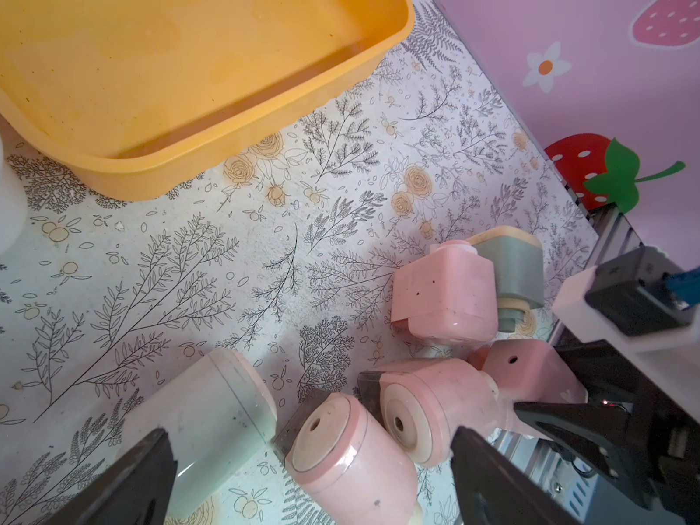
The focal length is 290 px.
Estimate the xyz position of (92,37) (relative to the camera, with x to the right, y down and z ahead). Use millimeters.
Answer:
(-208, -171, 219)

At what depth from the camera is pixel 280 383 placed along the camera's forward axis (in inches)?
8.77

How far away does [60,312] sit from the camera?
0.562 feet

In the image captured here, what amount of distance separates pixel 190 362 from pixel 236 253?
8.4 cm

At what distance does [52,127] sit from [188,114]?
0.094 meters

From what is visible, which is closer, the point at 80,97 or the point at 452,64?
the point at 80,97

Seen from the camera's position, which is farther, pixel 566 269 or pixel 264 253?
pixel 566 269

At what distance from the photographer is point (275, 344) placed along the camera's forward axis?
0.750 ft

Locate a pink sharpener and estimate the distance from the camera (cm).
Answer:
(355, 472), 14.8 cm

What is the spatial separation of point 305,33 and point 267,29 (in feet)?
0.140

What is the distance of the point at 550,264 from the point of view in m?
0.404

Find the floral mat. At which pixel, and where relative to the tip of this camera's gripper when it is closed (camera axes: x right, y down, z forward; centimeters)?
(180, 281), offset (-11.8, -3.9, 11.5)

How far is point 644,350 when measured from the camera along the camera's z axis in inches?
6.60

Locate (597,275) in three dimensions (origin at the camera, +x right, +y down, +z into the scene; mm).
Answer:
(139, 7, 183)

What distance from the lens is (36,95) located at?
0.628ft

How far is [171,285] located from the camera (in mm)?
205

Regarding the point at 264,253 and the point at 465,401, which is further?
the point at 264,253

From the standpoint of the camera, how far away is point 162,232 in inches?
8.27

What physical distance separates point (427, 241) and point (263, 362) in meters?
0.205
